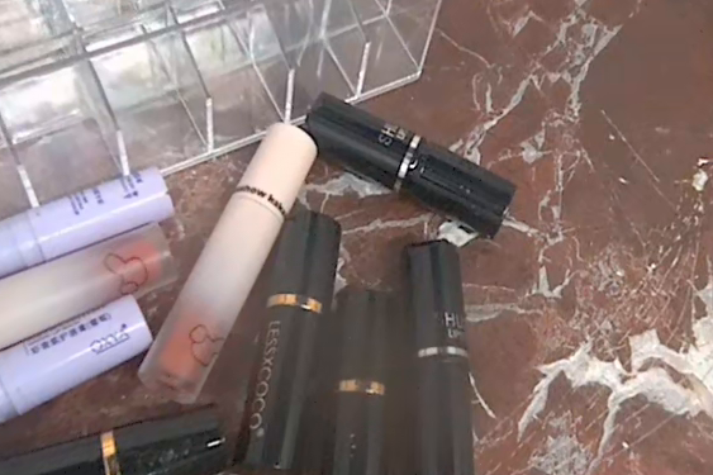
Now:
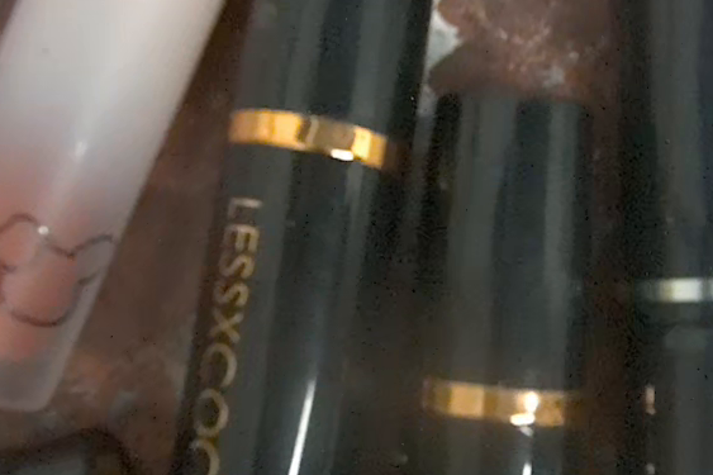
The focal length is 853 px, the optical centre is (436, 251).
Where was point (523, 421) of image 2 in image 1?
[371, 391]
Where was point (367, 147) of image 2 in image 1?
[314, 305]
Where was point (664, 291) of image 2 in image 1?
[419, 353]
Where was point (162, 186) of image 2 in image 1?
[233, 333]
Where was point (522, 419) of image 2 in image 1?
[370, 391]
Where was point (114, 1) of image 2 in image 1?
[230, 261]
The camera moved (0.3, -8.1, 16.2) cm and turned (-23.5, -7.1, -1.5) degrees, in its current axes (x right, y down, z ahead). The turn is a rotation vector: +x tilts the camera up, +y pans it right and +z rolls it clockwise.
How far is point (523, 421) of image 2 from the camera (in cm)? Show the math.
Match in image 1: (371, 391)
Lens distortion: small, but non-square pixels can throw off triangulation
Depth ≈ 8.7 cm
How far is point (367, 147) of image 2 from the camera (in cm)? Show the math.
Match in image 1: (314, 305)
Lens distortion: small
Corrected for the turn = (314, 305) rotated by (23.5, 7.1, 1.5) degrees = (421, -59)
Parallax in y = -59 - 147 = -206 px
Pixels from centre = -59 - 251 = -310 px
Depth = (focal length × move down - pixels from centre × move ahead) / parallax = (853 × (-8.1) - (-310) × 16.2) / (-206) = (-6909.3 - (-5022)) / (-206) = -1887.3 / (-206) = 9.2 cm
